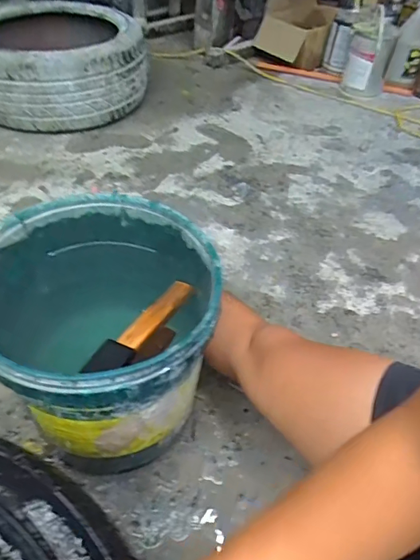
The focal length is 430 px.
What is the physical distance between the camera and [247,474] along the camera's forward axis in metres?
0.671

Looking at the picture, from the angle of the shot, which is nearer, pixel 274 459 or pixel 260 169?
pixel 274 459

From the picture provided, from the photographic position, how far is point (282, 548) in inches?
11.30

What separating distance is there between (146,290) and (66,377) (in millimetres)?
318

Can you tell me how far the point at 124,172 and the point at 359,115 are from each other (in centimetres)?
94.2

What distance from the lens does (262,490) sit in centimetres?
65.8

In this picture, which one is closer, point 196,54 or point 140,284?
point 140,284

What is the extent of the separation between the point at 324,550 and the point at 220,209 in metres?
0.945

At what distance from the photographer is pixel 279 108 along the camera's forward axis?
1.586 metres

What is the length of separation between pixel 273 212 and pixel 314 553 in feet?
3.102

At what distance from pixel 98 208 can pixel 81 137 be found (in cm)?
81.5

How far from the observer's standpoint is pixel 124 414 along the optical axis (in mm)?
509

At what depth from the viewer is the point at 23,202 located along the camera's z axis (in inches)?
44.36

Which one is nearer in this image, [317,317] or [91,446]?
[91,446]

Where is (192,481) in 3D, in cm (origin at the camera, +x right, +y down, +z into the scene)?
(-2.7, 31.2, 66.0)

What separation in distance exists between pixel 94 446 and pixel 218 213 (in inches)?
28.17

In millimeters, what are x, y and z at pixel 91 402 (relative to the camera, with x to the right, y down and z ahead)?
(-124, 129, 448)

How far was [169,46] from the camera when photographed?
6.801 feet

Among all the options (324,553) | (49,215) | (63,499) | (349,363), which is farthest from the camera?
(49,215)

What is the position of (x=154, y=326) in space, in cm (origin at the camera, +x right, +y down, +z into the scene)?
(-7.2, 6.0, 55.8)

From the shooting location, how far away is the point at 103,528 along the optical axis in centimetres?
40.9

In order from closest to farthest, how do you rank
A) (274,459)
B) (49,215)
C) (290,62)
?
(49,215)
(274,459)
(290,62)

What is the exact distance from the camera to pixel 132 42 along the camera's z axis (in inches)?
52.99
